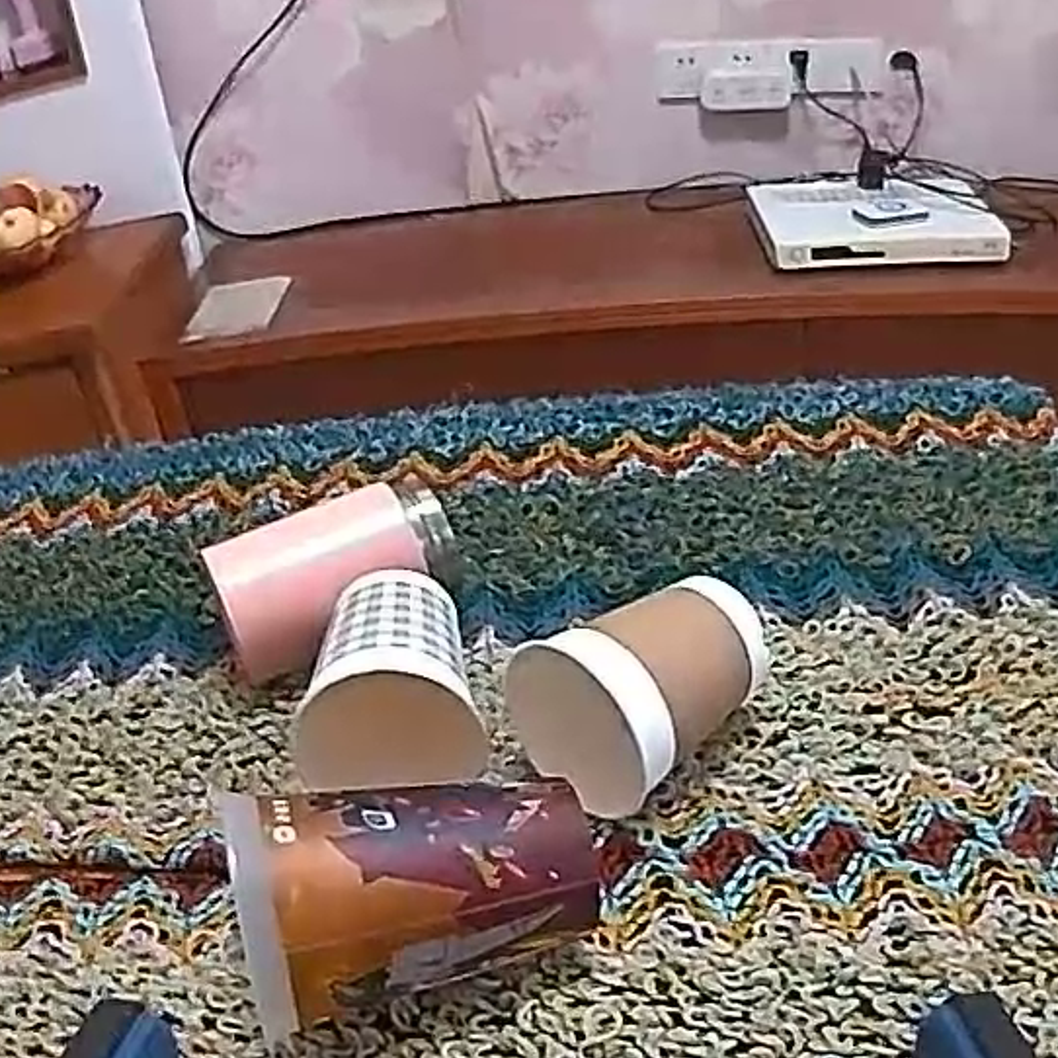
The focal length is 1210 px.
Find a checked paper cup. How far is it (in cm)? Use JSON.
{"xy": [393, 676], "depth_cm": 42.7}
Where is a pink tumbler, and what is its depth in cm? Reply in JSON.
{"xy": [311, 578], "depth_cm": 50.4}
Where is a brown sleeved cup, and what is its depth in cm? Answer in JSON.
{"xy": [637, 686], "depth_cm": 41.7}
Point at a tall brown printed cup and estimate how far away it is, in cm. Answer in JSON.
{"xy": [408, 900], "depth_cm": 36.3}
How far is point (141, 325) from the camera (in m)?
1.493
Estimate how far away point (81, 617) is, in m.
0.592
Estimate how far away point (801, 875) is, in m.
0.428
